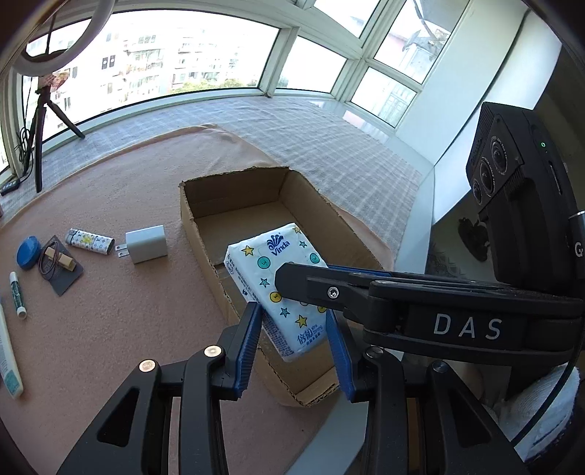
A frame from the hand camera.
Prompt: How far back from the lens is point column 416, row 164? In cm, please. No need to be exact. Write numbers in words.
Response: Ninety-two centimetres.

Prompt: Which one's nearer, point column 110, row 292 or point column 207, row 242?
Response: Point column 110, row 292.

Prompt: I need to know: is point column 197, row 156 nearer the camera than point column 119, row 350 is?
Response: No.

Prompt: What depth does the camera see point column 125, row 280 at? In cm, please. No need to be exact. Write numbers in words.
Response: Twenty centimetres.

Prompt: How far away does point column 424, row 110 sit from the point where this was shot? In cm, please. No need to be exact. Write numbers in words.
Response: One hundred one centimetres.

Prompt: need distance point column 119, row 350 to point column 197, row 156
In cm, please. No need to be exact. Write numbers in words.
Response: Thirty-five centimetres.

